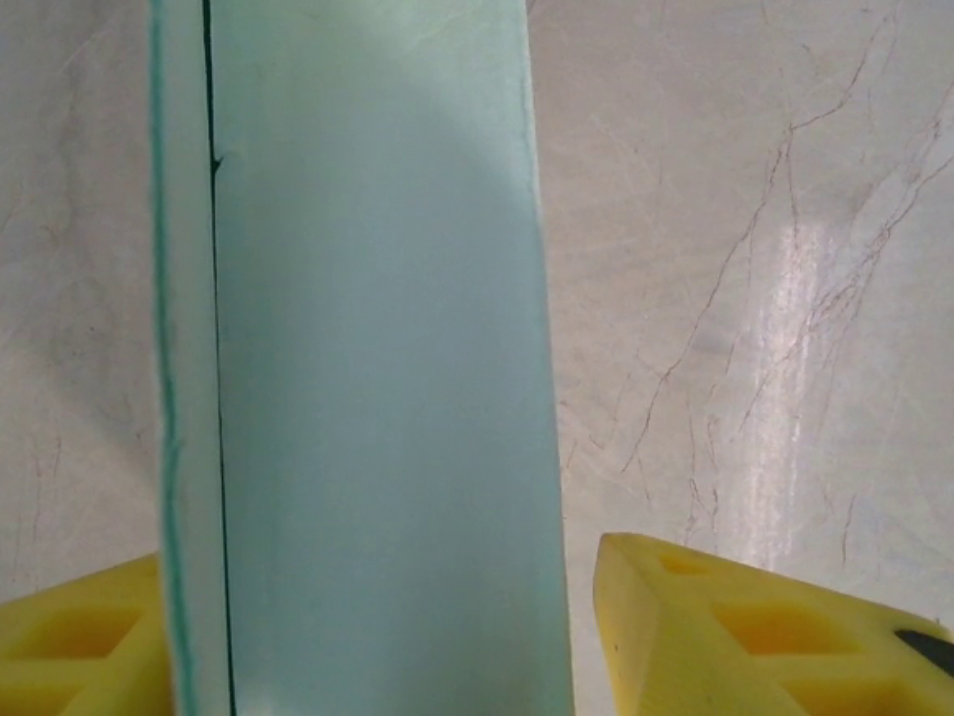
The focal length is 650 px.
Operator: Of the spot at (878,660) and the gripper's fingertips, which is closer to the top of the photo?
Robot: The gripper's fingertips
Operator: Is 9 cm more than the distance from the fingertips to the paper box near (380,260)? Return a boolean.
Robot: True
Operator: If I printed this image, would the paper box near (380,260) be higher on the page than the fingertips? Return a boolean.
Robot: True
